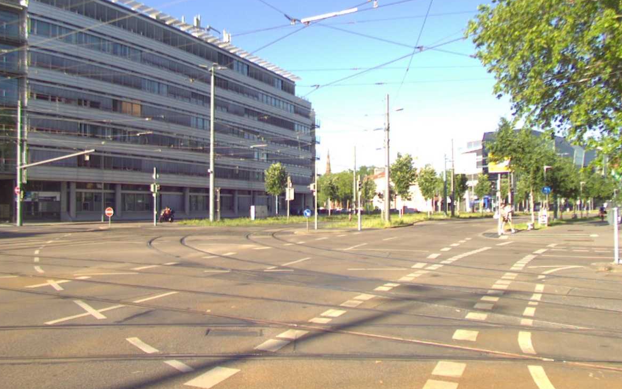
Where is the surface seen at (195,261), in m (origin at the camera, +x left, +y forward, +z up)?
(3.18, 14.34, -1.79)

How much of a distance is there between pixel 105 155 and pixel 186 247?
4388 cm

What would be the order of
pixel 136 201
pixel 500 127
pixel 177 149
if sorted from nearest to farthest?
pixel 500 127 → pixel 136 201 → pixel 177 149

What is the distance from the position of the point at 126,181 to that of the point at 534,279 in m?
56.5

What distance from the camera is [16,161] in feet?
163

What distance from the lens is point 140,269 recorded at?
12.3 meters

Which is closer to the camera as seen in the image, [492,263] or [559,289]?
[559,289]

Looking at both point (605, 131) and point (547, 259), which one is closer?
point (547, 259)

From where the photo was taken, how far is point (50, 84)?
2091 inches

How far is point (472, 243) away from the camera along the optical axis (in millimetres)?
20865

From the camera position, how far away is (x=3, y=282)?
33.2 feet

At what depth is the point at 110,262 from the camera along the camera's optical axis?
14050 millimetres

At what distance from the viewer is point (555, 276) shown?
438 inches

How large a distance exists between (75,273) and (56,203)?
49.3 meters

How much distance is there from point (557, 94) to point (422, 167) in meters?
29.5

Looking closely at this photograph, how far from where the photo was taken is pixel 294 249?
1797 centimetres

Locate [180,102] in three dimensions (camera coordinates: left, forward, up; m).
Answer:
(17.44, 69.30, 11.80)

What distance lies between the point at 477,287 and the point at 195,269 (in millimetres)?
6194

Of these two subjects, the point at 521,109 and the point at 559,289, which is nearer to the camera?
the point at 559,289

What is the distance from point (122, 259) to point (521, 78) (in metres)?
27.2

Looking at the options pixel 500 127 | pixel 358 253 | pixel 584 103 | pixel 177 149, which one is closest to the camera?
pixel 358 253

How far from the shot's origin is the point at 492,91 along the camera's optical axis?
106 feet

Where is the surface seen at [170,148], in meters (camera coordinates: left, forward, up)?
(18.38, 67.79, 5.88)
